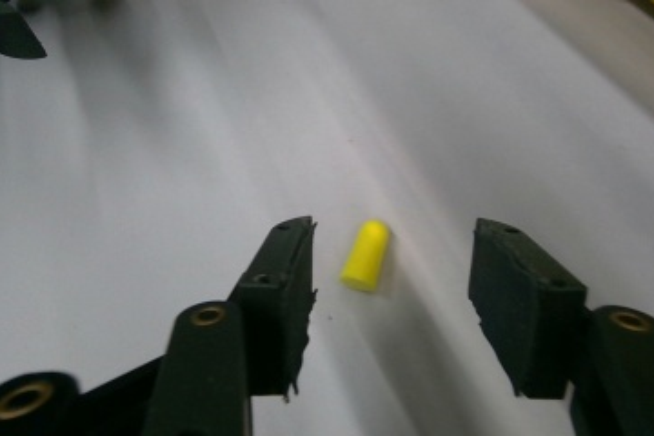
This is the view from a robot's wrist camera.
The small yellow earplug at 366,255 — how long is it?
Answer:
approximately 0.025 metres
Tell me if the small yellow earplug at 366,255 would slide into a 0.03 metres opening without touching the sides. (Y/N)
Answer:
Y
